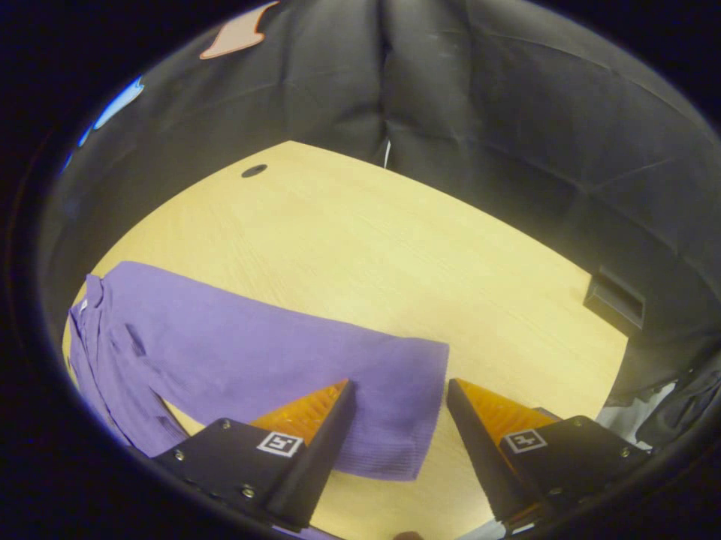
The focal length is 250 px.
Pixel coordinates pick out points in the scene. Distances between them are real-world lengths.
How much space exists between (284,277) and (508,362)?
20.5 cm

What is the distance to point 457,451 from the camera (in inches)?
4.08

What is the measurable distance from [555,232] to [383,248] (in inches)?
16.40

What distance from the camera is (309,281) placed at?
0.210 meters

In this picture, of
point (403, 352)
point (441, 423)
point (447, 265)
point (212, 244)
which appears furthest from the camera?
point (212, 244)

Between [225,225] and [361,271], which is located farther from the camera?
[225,225]

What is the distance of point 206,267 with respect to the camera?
24.0 cm

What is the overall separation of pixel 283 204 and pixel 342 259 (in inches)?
5.66

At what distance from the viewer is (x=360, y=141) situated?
1.871ft

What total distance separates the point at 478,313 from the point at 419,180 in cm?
50.8

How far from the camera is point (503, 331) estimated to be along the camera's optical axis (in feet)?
0.508

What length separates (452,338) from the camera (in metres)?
0.160

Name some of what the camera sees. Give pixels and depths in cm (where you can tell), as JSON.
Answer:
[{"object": "dark box", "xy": [616, 300]}, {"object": "table", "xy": [401, 254], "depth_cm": 21.9}]

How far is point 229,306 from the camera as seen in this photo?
0.197 metres

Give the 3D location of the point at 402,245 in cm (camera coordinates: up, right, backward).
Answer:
(2.7, 4.0, -22.6)

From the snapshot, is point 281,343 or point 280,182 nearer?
point 281,343

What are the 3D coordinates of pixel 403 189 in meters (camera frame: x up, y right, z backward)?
(0.118, 0.052, -0.290)

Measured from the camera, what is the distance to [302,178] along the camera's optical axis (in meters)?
0.343
